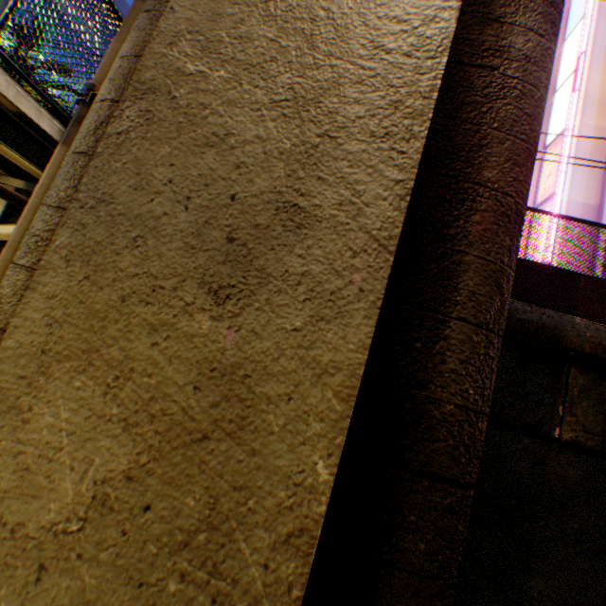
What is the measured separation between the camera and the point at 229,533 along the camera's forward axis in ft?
3.63

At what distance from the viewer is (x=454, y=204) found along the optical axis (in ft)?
5.66

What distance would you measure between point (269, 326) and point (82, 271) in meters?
0.88

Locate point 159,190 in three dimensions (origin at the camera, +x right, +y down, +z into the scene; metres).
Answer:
(-0.67, -0.53, 1.42)

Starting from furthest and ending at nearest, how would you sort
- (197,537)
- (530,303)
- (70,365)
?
(530,303), (70,365), (197,537)

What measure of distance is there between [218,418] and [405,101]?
5.42 feet

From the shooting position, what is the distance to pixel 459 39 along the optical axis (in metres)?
1.95

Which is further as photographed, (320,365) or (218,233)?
(218,233)

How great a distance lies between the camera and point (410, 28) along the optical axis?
1524 mm

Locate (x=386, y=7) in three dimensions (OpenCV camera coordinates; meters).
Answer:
(0.43, -1.52, 1.56)

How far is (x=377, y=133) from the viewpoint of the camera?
1.41 m

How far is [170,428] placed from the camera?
1.19 m

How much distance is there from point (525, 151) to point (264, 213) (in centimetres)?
167

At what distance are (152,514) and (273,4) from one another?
8.07ft

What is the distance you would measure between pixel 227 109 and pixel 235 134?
154mm

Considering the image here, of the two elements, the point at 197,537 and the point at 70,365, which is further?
the point at 70,365

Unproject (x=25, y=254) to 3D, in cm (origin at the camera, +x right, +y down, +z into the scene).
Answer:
(-171, -30, 186)

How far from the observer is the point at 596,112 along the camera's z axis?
53.0 ft

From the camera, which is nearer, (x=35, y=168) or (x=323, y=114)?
(x=323, y=114)

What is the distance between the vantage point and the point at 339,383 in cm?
119

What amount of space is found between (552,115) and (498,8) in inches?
770

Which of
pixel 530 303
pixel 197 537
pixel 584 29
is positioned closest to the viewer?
pixel 197 537

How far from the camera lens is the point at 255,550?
109 centimetres
